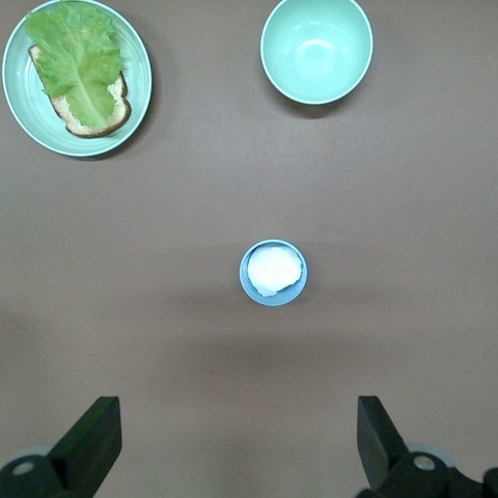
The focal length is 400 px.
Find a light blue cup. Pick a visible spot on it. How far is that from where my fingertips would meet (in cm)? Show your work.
Where the fingertips would meet: at (240, 405), depth: about 16.4 cm
Light blue cup: at (316, 42), depth: about 52.3 cm
Ahead = object depth - fingertip depth = 52.3 - 16.4 = 35.9 cm
Right of the fingertips: about 7.7 cm
Down from the fingertips: about -33.9 cm
Total distance = sqrt(ahead^2 + right^2 + down^2) = sqrt(35.9^2 + 7.7^2 + (-33.9)^2) = 50.0 cm
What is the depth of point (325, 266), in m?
0.570
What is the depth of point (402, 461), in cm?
10.9
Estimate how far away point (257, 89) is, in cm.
53.9
